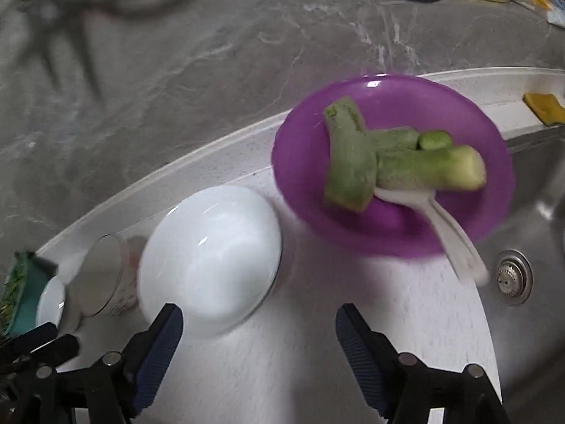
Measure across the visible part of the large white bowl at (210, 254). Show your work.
Real size: about 15.7 cm
Edges: (186, 333), (234, 186)
Size in pixels = sqrt((234 - 186)^2 + (333 - 186)^2) = 155 px
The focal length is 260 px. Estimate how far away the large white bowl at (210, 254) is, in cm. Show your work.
Depth = focal length * real size / size in pixels = 260 * 15.7 / 155 = 26.3 cm
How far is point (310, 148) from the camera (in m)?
0.230
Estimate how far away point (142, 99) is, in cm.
20.9
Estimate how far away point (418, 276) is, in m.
0.184
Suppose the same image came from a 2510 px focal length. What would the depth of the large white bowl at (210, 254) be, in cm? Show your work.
Depth = focal length * real size / size in pixels = 2510 * 15.7 / 155 = 254.2 cm
